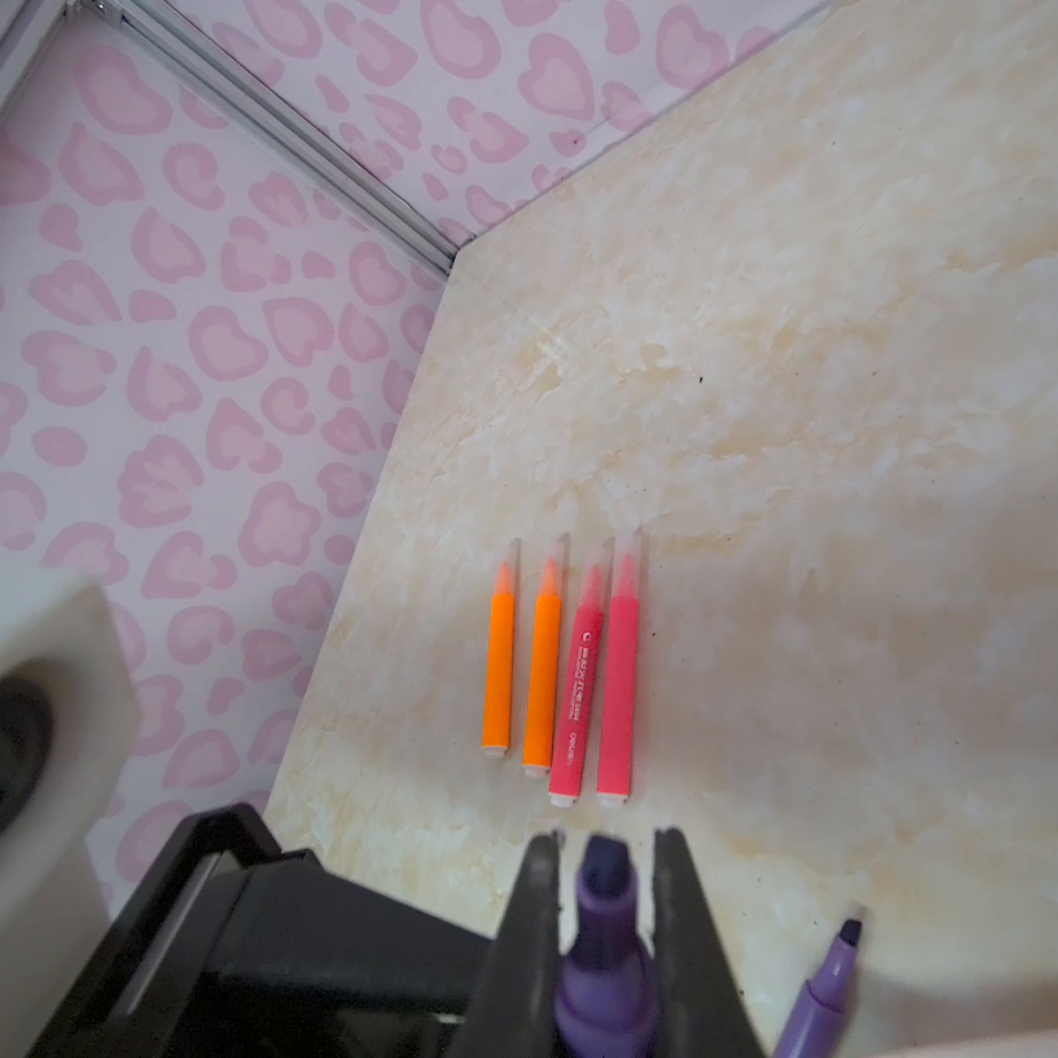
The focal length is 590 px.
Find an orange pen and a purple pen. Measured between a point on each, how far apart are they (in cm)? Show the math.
Orange pen: at (501, 648), depth ≈ 38.1 cm
Purple pen: at (824, 1016), depth ≈ 19.4 cm
Difference in the image plane ≈ 15.8 cm
Depth difference = 38.1 - 19.4 = 18.7 cm
Straight-line distance = √(difference in the image plane² + depth difference²) = √(15.8² + 18.7²) = 24.5 cm
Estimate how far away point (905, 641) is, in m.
0.23
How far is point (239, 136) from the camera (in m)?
0.63
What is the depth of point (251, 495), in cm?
64.5
